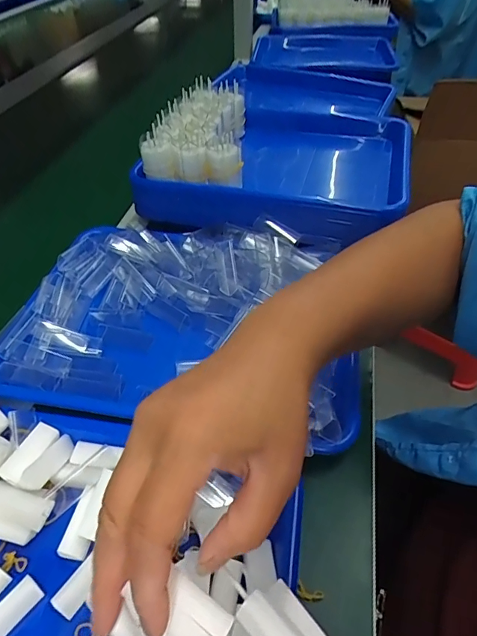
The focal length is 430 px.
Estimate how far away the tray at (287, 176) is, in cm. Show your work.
Endpoints: (133, 200), (410, 179)
Physical size ≈ 38.4 cm
Size in the image = √((410 - 133)² + (200 - 179)²) = 278 px
Depth = focal length × physical size / size in the image = 430 × 38.4 / 278 = 59.4 cm
